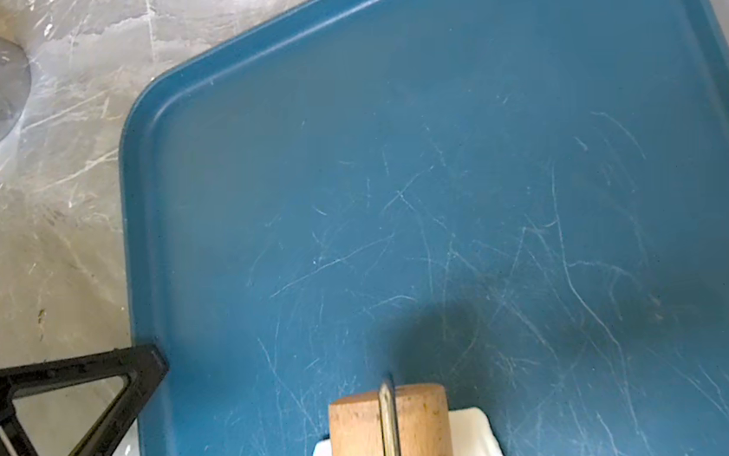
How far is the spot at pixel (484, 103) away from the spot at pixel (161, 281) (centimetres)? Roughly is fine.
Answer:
Estimated: 17 cm.
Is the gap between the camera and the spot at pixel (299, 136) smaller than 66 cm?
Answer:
yes
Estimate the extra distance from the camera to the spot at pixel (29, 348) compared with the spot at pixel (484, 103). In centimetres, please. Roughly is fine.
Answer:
The spot at pixel (29, 348) sits 9 cm further back.
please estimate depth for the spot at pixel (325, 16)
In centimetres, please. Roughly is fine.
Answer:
27 cm from the camera.
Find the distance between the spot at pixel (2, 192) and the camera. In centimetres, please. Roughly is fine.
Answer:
Roughly 35 cm from the viewpoint.
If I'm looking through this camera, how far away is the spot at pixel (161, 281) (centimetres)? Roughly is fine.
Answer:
29 cm.
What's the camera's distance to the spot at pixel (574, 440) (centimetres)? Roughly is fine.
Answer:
20 cm, roughly.
